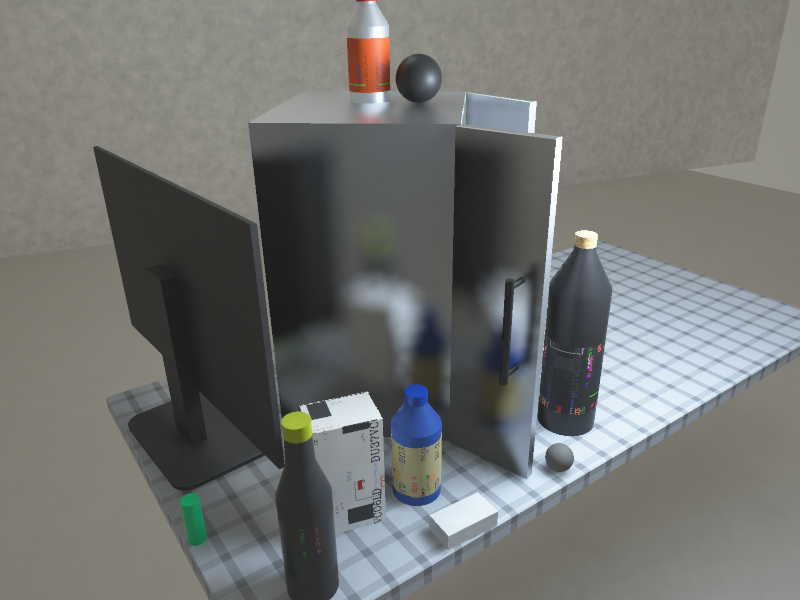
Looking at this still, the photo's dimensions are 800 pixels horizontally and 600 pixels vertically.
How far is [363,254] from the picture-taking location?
874 millimetres

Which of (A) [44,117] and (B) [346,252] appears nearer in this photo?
(B) [346,252]

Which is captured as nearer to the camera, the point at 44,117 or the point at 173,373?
the point at 173,373

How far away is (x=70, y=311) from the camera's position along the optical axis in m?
3.09

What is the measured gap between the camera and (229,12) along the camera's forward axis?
3.65 m

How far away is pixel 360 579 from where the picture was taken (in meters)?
0.76

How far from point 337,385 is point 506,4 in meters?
3.90

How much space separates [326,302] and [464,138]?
298mm

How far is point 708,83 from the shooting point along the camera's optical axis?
16.499ft

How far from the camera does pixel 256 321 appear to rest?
0.72m

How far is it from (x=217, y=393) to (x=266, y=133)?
1.165 feet

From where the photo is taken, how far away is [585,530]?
5.894ft

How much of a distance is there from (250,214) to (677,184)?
3.16 meters

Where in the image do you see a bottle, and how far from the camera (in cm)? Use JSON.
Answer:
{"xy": [305, 516], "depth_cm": 67.0}

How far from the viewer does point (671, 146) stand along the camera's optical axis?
16.878ft

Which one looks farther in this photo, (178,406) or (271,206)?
(178,406)

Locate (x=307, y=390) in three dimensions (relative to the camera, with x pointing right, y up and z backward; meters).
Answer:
(-0.139, -0.136, -0.980)

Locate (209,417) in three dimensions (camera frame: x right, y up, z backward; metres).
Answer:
(-0.304, -0.187, -1.036)
